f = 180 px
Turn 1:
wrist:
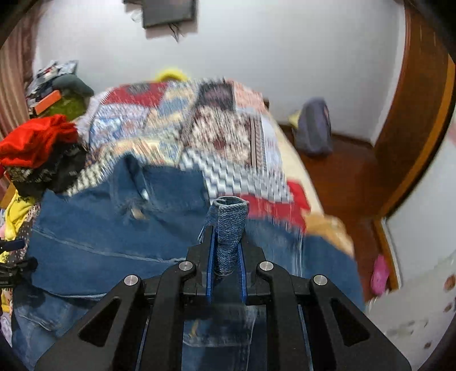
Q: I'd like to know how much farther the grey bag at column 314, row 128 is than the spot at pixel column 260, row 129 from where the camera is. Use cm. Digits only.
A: 67.0
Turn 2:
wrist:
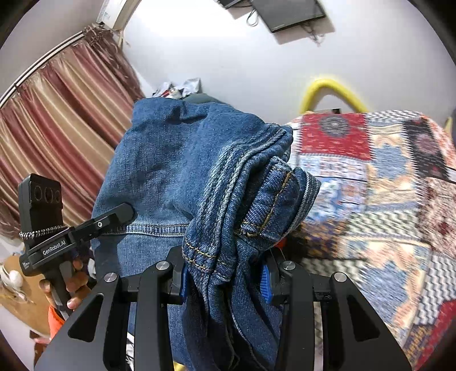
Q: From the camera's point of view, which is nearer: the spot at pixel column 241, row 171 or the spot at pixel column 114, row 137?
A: spot at pixel column 241, row 171
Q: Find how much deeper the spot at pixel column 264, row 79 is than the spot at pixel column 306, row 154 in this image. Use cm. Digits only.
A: 65.8
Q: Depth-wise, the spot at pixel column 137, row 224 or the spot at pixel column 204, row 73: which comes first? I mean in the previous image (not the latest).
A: spot at pixel column 137, row 224
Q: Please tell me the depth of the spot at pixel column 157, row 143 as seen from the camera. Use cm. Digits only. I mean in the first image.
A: 38.2
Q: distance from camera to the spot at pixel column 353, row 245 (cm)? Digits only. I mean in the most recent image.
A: 27.9
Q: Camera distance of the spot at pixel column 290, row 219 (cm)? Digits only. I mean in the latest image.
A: 8.7
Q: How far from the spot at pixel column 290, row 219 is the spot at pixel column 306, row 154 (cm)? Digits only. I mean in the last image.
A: 45.4
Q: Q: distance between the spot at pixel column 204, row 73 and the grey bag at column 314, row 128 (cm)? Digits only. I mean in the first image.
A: 95.3
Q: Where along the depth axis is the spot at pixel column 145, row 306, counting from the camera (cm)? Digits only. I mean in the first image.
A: 6.2
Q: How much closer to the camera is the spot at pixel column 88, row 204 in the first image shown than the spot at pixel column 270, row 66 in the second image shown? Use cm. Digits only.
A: 74.7
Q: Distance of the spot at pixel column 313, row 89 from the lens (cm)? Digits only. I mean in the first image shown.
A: 117.3
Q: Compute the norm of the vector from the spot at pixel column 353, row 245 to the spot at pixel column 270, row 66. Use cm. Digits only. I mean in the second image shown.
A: 124.2
